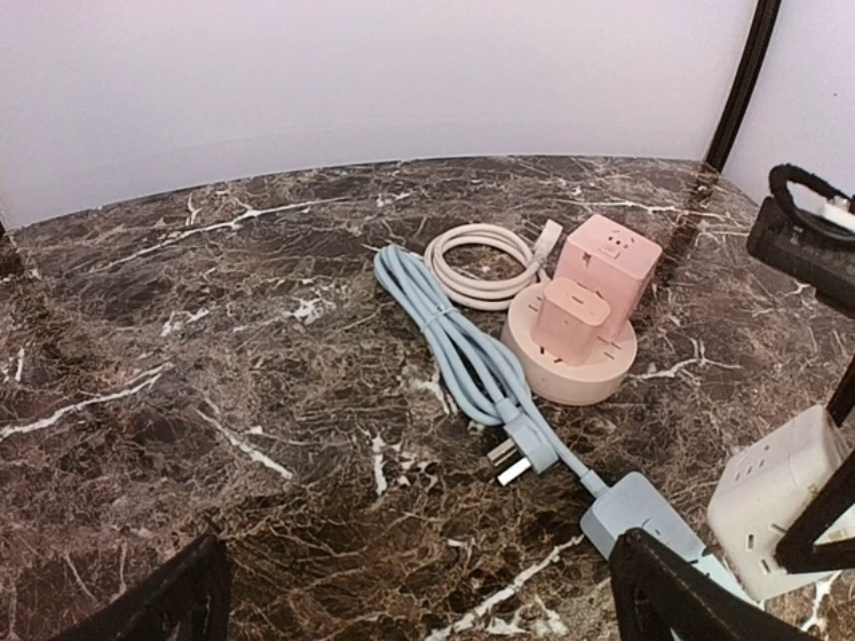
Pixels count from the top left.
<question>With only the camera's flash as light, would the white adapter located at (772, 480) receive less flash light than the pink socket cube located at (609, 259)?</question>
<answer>no</answer>
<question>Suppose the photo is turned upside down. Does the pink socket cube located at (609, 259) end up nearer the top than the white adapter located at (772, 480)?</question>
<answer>no</answer>
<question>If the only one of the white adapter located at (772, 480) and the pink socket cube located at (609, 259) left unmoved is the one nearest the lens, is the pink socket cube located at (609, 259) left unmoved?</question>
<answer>no</answer>
